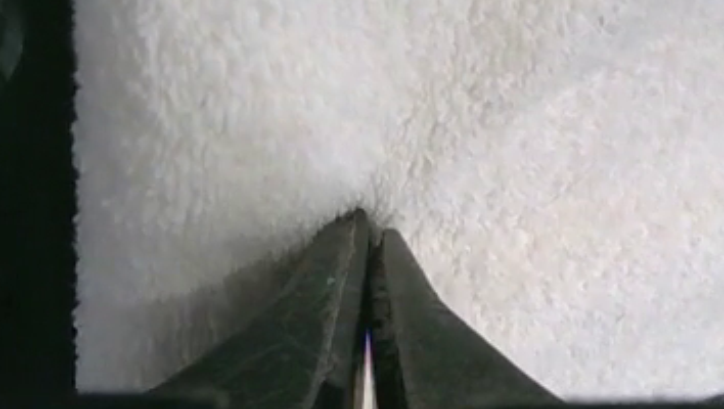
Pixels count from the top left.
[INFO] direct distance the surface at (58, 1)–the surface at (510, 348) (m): 0.115
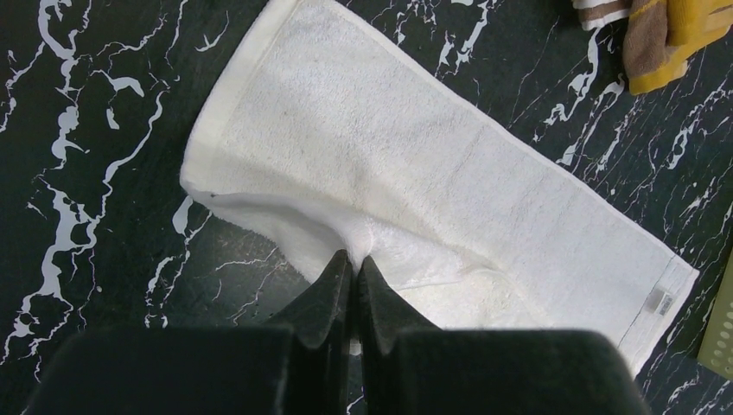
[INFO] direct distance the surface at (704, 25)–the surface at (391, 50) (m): 0.265
